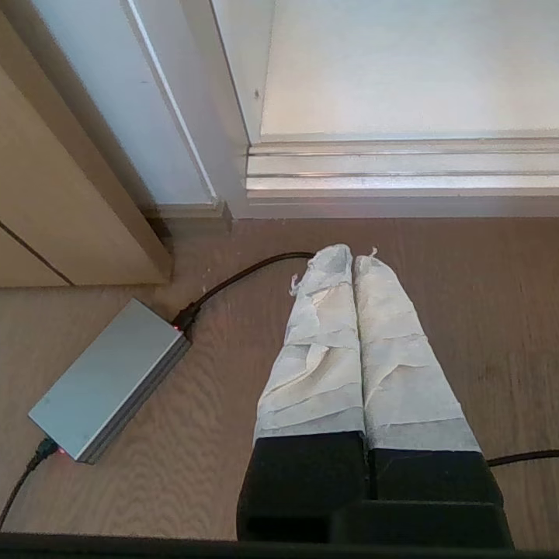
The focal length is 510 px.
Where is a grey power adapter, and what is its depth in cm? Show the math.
Pixel: (83, 412)
Edges: (57, 443), (160, 318)
Size in pixels = √((160 - 57)² + (443 - 318)²) = 162 px
Real size ≈ 20.5 cm
Distance from the camera = focal length × real size / size in pixels = 510 × 20.5 / 162 = 64.5 cm
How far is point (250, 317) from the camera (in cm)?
75.9
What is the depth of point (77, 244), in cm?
65.7
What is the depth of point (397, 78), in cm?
84.1
